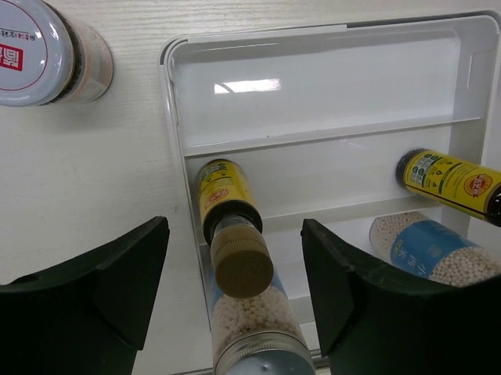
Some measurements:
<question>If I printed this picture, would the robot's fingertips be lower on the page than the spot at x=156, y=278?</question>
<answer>no</answer>
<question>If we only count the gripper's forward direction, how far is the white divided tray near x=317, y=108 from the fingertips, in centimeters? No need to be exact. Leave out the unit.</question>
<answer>15</answer>
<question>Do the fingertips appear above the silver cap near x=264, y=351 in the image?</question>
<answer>yes</answer>
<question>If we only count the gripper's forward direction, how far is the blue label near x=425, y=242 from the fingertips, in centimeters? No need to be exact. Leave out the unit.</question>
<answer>5</answer>
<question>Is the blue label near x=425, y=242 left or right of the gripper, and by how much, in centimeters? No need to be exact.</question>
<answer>16 to the right</answer>
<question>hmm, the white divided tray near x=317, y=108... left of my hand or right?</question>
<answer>right</answer>
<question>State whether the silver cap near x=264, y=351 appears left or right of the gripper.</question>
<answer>right</answer>
